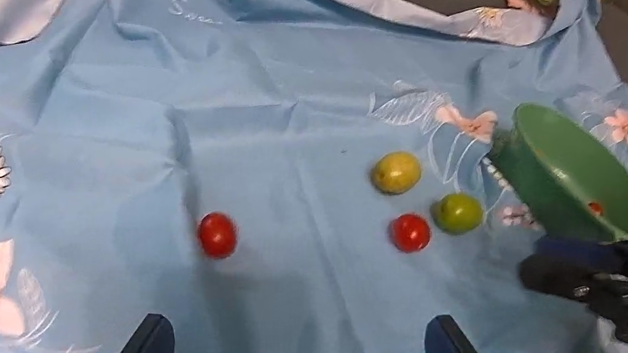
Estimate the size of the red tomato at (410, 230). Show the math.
Physical size ≈ 2.8 cm
Edge pixels: (407, 213), (414, 251)
Size in pixels = √((414 − 407)² + (251 − 213)²) = 39 px
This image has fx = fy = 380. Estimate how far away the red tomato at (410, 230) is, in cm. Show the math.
Depth = focal length × physical size ÷ size in pixels = 380 × 2.8 ÷ 39 = 27.3 cm
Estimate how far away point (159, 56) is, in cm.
36.8
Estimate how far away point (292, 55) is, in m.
0.439
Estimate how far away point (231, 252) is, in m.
0.238
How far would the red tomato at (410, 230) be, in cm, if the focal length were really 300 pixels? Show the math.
Depth = focal length × physical size ÷ size in pixels = 300 × 2.8 ÷ 39 = 21.5 cm
